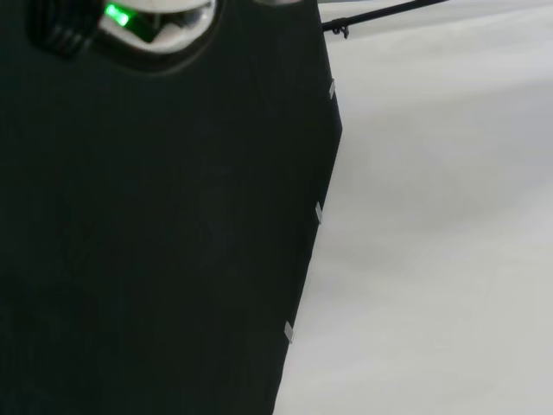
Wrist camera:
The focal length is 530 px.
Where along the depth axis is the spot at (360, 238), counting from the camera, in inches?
36.4
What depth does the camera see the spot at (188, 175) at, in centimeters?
54.4
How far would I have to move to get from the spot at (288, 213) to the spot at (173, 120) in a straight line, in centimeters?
34.6
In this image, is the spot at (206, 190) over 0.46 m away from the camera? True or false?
true
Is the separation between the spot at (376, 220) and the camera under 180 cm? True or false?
true
